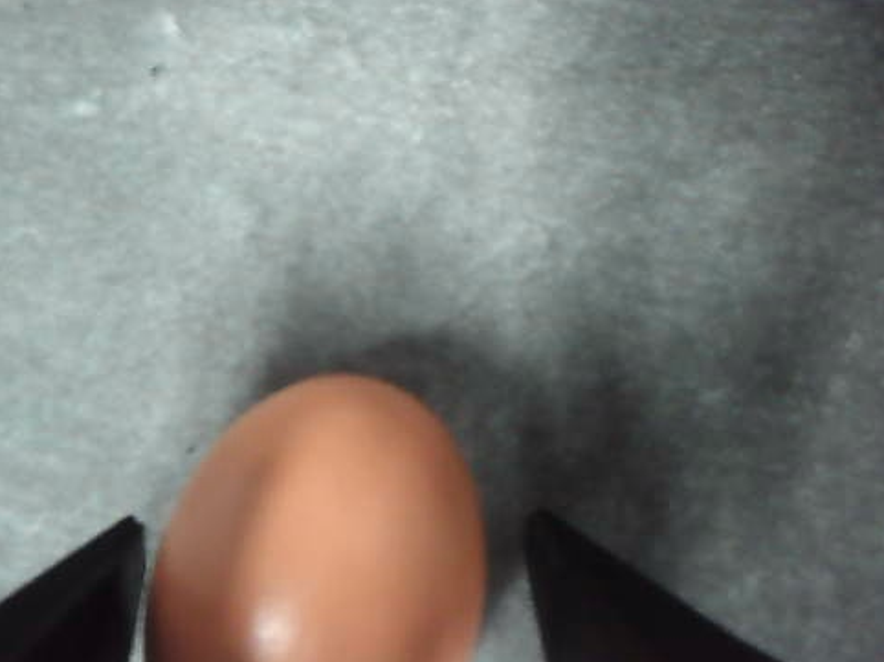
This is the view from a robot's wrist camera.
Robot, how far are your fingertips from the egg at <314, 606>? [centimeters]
2.9
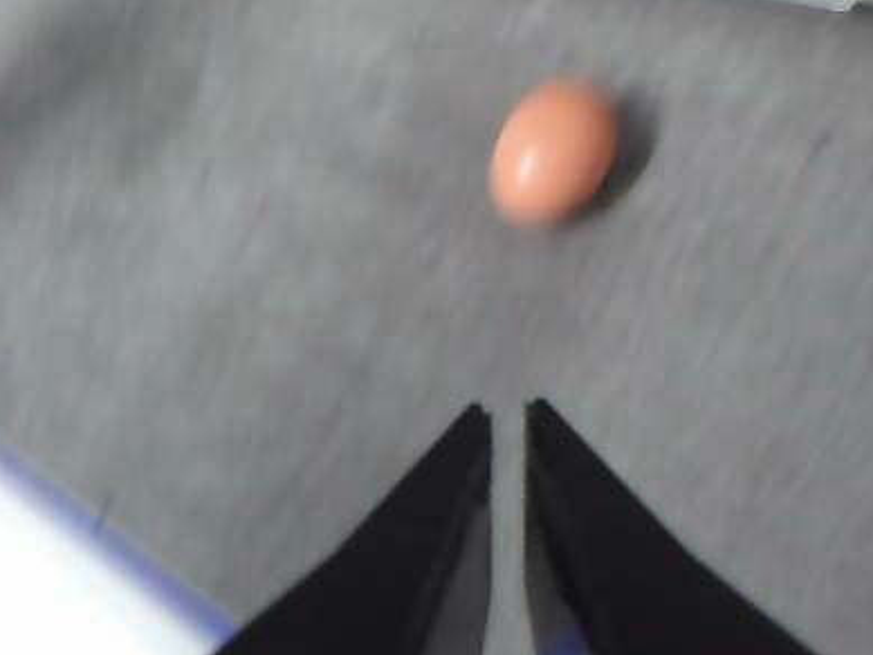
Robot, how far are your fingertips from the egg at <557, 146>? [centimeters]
25.3
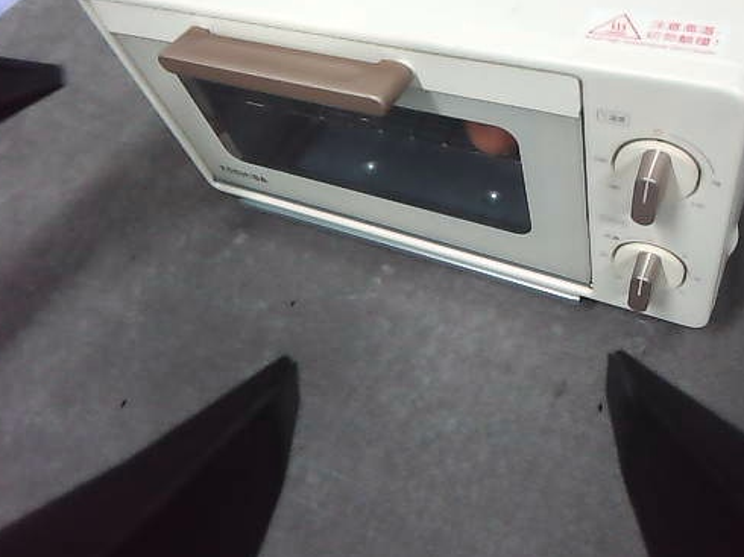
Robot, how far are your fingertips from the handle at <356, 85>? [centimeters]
20.5
